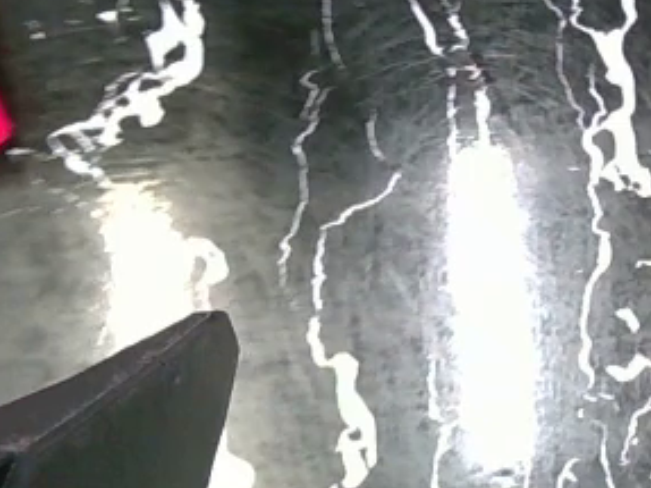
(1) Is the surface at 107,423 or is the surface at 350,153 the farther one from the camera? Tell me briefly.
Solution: The surface at 350,153 is more distant.
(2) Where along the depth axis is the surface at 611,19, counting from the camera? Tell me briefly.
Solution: It's roughly 30.3 cm from the lens.
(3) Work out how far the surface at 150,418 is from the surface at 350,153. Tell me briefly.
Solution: Approximately 19.9 cm.
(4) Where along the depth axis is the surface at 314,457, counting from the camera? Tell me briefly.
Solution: Looks like 33.3 cm.
